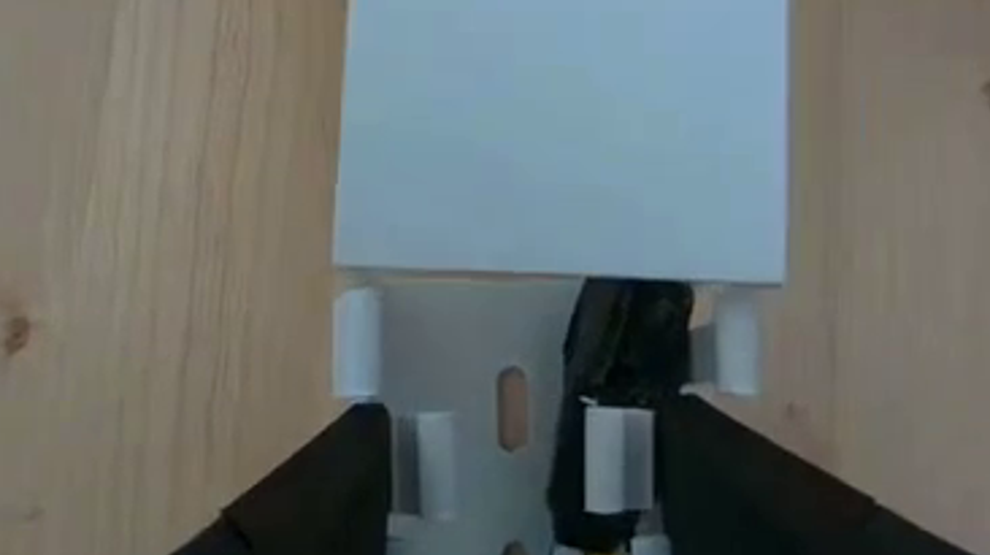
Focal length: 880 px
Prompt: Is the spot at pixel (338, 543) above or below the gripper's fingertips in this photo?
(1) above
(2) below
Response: (2)

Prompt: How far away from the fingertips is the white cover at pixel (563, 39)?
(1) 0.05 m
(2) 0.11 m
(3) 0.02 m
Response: (1)

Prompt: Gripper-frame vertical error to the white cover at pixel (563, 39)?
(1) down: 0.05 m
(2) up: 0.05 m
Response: (2)

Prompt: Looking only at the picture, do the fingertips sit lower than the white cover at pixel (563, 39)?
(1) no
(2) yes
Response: (2)

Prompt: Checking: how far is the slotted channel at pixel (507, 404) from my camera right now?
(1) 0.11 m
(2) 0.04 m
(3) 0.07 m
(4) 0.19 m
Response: (1)

